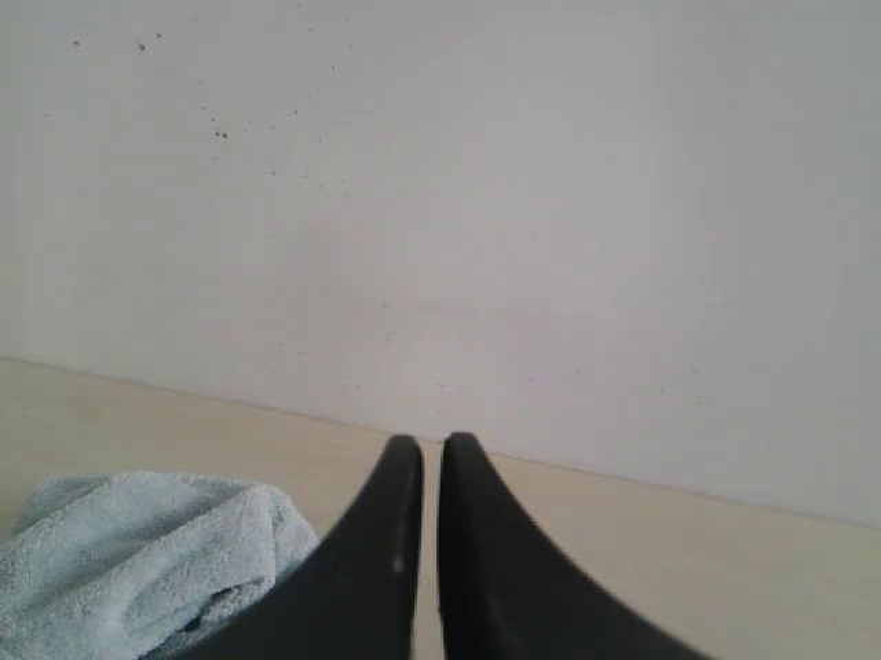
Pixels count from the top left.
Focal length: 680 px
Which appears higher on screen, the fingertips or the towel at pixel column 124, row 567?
The fingertips are higher in the picture.
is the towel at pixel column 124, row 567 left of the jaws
Yes.
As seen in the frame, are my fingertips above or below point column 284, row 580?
In the frame, the fingertips are above point column 284, row 580.
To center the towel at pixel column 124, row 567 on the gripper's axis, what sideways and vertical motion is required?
It's 16.2 cm to the left and 18.4 cm down in the gripper's frame.
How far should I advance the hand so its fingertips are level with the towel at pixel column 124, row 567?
Roughly 18.9 cm ahead of the tips.
